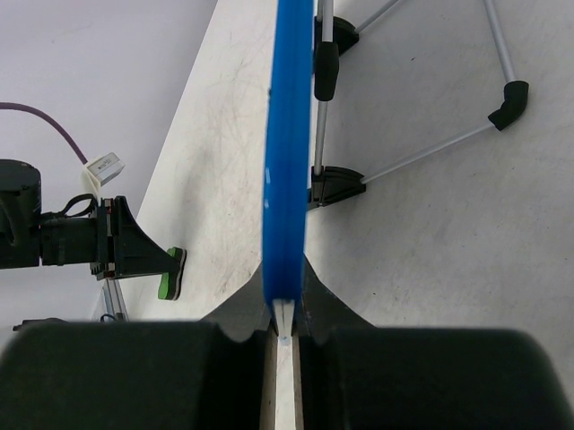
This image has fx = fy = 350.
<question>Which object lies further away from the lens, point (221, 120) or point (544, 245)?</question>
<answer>point (221, 120)</answer>
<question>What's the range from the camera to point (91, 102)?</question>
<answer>70.1 cm</answer>
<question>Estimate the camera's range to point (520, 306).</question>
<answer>16.3 cm</answer>
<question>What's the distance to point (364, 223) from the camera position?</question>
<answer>25.2 cm</answer>
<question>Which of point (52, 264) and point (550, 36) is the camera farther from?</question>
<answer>point (52, 264)</answer>
